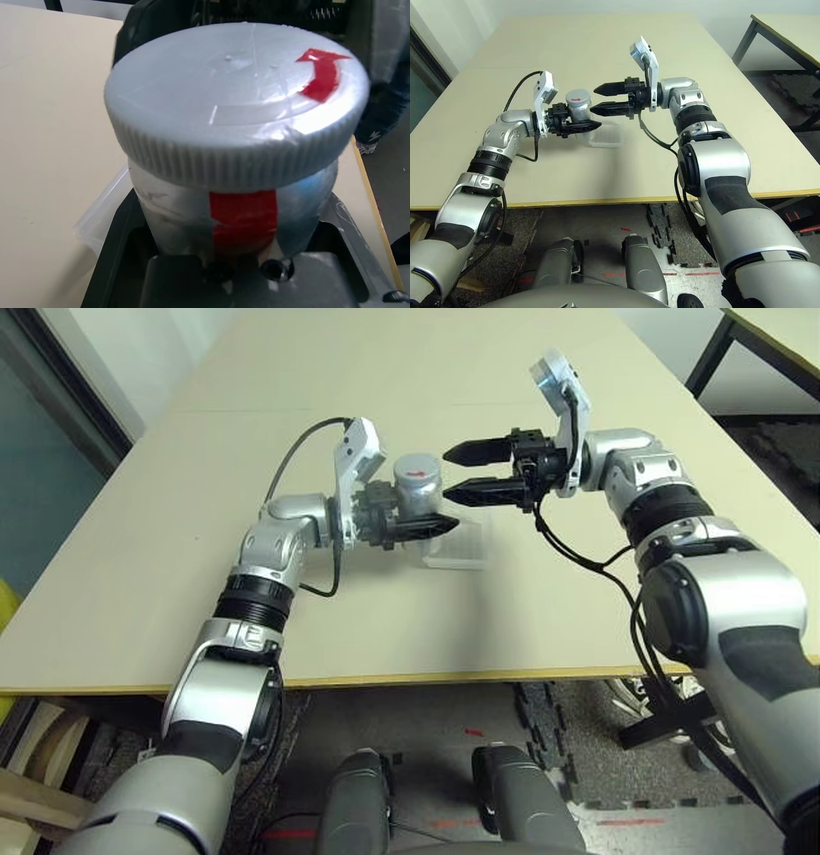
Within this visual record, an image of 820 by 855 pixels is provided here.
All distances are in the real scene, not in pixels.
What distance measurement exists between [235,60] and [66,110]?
35.4 cm

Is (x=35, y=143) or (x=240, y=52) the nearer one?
(x=240, y=52)

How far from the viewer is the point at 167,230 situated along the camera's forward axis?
0.230 ft

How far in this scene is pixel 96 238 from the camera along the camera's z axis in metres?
0.209

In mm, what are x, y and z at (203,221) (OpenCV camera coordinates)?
(-1, 16, 62)

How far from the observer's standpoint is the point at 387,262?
215 millimetres

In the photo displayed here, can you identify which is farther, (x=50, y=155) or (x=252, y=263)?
(x=50, y=155)

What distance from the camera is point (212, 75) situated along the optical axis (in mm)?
63

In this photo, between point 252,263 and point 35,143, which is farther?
point 35,143

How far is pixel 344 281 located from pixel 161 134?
2.09 inches

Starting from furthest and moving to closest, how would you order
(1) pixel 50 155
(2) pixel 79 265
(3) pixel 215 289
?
(1) pixel 50 155 → (2) pixel 79 265 → (3) pixel 215 289

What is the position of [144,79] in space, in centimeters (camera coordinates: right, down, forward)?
(-1.5, -2.0, 6.4)

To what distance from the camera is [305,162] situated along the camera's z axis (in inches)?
2.09

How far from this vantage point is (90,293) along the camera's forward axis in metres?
0.066

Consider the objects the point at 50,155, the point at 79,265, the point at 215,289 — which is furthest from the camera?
the point at 50,155

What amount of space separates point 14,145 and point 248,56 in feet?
1.054

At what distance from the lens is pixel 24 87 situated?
15.21 inches

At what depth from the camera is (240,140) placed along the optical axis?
5.0 cm

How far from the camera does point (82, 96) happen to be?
1.266ft

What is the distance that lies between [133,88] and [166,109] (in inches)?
0.48

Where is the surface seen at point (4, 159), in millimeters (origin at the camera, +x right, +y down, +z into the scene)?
(-218, 4, 272)

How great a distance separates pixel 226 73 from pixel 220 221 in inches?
1.44
